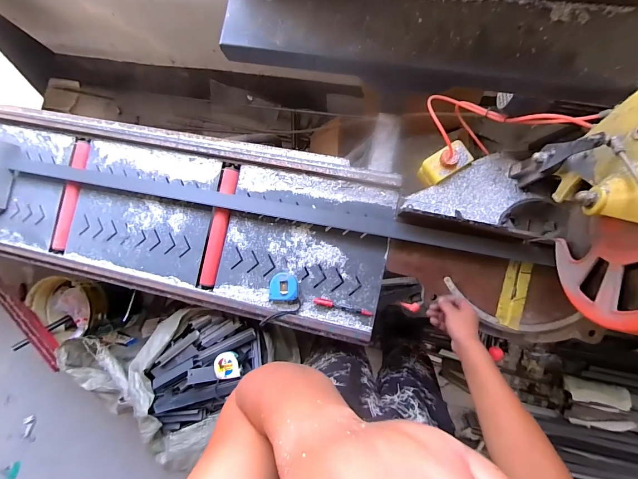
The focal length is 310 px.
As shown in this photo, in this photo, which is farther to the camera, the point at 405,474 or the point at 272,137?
the point at 272,137

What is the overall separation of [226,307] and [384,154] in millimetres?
551

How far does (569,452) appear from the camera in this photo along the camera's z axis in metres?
1.269

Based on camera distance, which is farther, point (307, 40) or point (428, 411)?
point (428, 411)

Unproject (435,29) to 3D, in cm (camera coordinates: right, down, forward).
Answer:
(10.1, -18.2, 27.2)

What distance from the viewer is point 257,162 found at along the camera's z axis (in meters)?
0.792

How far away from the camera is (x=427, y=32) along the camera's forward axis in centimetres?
27.3

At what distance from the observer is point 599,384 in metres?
1.234

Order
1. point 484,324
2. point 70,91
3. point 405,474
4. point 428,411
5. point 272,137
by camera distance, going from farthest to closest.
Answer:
point 70,91 → point 272,137 → point 484,324 → point 428,411 → point 405,474

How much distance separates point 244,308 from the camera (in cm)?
75.4

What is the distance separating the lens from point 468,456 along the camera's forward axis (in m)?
0.127

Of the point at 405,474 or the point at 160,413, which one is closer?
the point at 405,474

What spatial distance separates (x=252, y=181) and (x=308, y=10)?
53.6 cm

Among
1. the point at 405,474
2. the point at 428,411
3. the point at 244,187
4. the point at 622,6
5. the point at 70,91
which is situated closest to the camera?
the point at 405,474

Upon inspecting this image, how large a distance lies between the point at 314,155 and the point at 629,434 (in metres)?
1.540

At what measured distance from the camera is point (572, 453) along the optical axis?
4.145 feet

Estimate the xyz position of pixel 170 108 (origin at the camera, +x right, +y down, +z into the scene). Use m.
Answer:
(-0.736, -0.646, 1.556)

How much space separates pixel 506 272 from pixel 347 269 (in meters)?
0.356

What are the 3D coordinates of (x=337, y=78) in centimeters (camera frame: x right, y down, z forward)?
(7.0, -60.1, 117.8)

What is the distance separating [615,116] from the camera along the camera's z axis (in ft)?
1.528

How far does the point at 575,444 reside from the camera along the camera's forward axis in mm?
1242

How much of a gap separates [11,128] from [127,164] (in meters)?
0.395

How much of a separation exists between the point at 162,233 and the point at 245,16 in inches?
26.03
